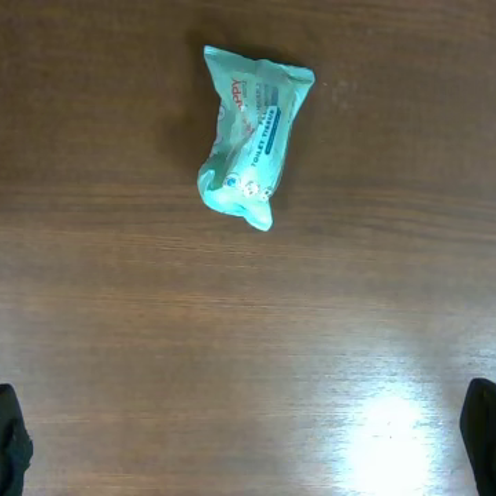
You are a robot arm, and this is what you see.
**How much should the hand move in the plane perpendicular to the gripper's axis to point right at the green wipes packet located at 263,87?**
0.5 in right and 1.4 in up

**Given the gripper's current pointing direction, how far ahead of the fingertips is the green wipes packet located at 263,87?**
10.2 in

